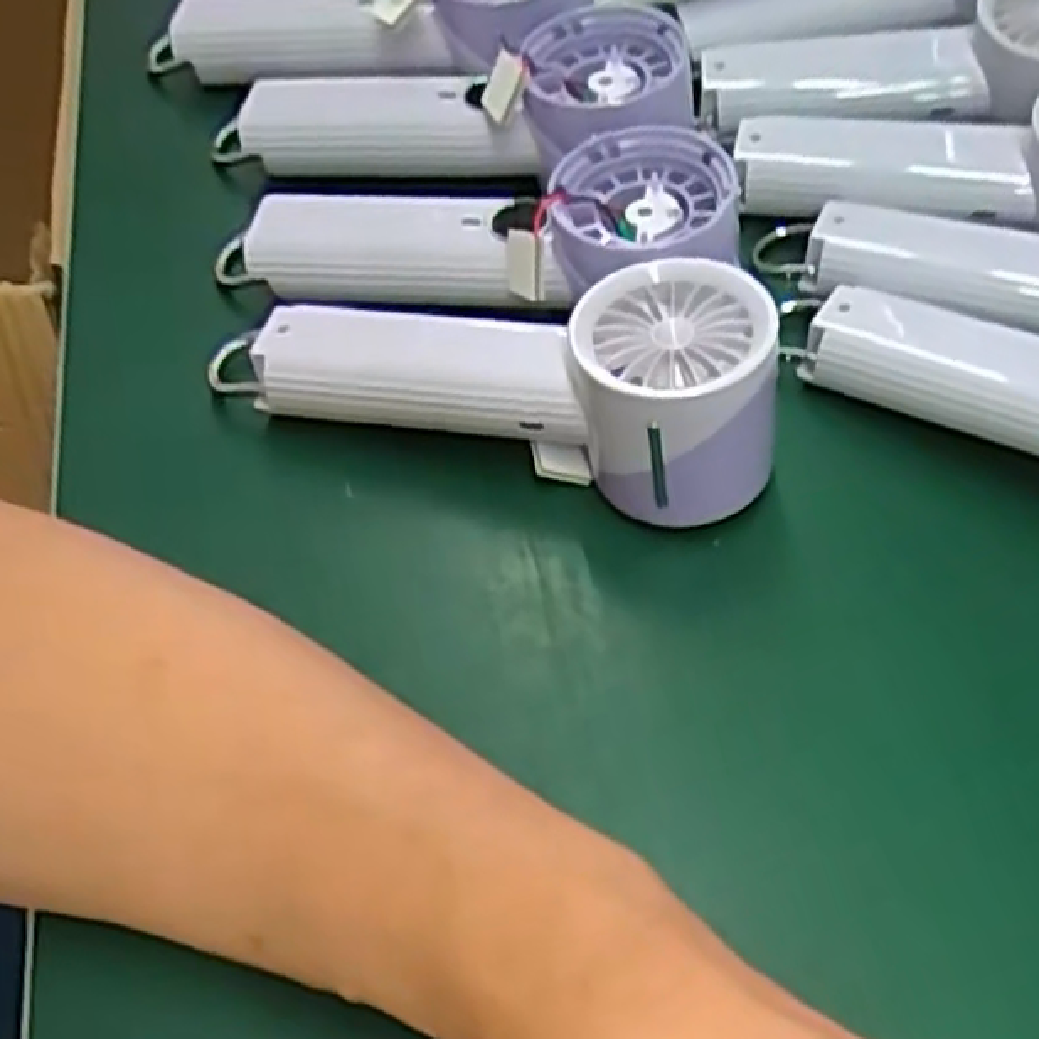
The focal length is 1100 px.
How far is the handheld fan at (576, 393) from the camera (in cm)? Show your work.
Edge pixels: (211, 389), (776, 389)
Real size ≈ 18.5 cm
Size in the image = 776 - 211 = 565 px
Depth = focal length · real size / size in the image = 1100 · 18.5 / 565 = 36.0 cm
